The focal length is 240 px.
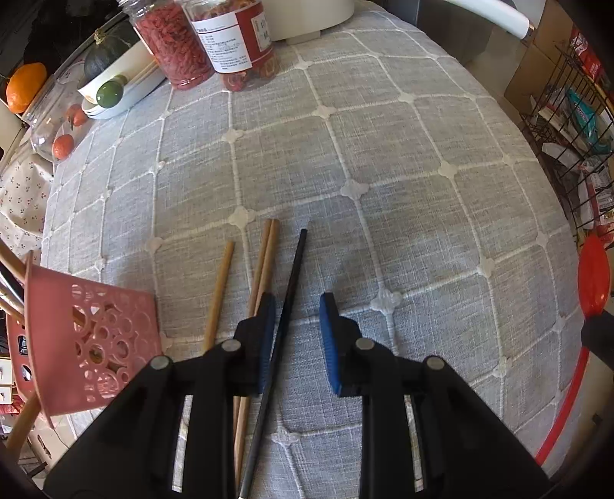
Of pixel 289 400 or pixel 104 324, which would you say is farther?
pixel 289 400

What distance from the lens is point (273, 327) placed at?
4.06 inches

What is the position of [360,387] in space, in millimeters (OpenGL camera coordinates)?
(21, -48, -65)

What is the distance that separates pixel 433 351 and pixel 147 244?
0.20 metres

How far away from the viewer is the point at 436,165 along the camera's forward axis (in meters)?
0.14

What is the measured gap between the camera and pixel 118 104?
18.5cm

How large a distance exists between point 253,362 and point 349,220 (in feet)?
0.31

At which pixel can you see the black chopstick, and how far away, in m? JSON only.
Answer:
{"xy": [286, 307], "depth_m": 0.127}

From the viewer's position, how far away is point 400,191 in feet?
0.44

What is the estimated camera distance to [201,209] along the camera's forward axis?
0.15 meters

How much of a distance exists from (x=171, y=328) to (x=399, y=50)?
1.062 feet

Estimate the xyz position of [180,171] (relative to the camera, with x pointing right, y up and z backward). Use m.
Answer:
(-0.092, 0.055, -0.165)

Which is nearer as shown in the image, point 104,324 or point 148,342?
point 104,324

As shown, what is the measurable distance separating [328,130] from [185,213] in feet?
0.38

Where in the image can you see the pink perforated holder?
(92, 338)

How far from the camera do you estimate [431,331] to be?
11.0cm

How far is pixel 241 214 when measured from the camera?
14.7 centimetres

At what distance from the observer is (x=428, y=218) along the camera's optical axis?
0.420 feet

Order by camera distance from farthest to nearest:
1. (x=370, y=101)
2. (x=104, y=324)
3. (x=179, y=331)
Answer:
(x=370, y=101) → (x=179, y=331) → (x=104, y=324)
